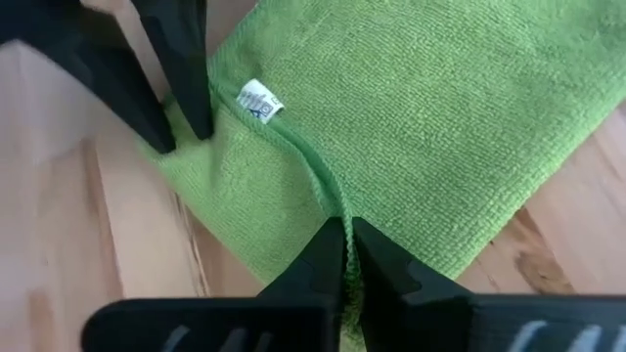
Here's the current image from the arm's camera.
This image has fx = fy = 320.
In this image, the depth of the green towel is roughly 128 mm.
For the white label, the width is 13 mm.
